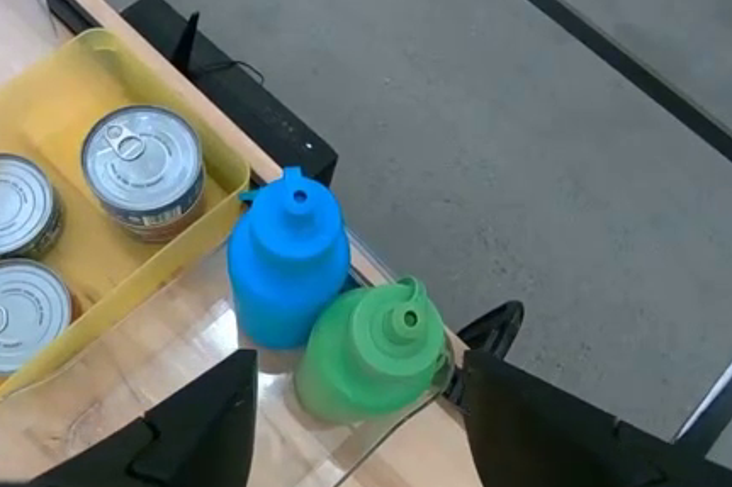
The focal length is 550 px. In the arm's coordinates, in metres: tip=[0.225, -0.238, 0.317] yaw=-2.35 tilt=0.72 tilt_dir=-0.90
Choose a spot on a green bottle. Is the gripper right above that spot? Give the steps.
Green bottle: pixel (367, 357)
Going straight down, the gripper lands at: (275, 451)
Error right in the image ~ 0.035 m
Error up in the image ~ 0.036 m
Image right, in the arm's axes = (cos(yaw), sin(yaw)) = (cos(-2.35), sin(-2.35)) = (-0.703, -0.711)
Image up, in the arm's axes = (-sin(yaw), cos(yaw)) = (0.711, -0.703)
Move = error right * image right + error up * image up = 0.035 * (-0.703, -0.711) + 0.036 * (0.711, -0.703) = (0.001, -0.050) m
New position = tip + move = (0.225, -0.238) + (0.001, -0.050) = (0.226, -0.288) m
Length of the move = sqrt(0.001**2 + (-0.050)**2) = 0.050 m
Lined up (within 0.02 m)? 0.050 >= 0.02, so no
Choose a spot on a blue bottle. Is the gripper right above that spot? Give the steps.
Blue bottle: pixel (287, 274)
Going straight down, the gripper lands at: (275, 451)
Error right in the image ~ -0.003 m
Error up in the image ~ 0.086 m
Image right, in the arm's axes = (cos(yaw), sin(yaw)) = (cos(-2.35), sin(-2.35)) = (-0.703, -0.711)
Image up, in the arm's axes = (-sin(yaw), cos(yaw)) = (0.711, -0.703)
Move = error right * image right + error up * image up = -0.003 * (-0.703, -0.711) + 0.086 * (0.711, -0.703) = (0.063, -0.058) m
New position = tip + move = (0.225, -0.238) + (0.063, -0.058) = (0.288, -0.296) m
Length of the move = sqrt(0.063**2 + (-0.058)**2) = 0.086 m
Lined up (within 0.02 m)? 0.086 >= 0.02, so no
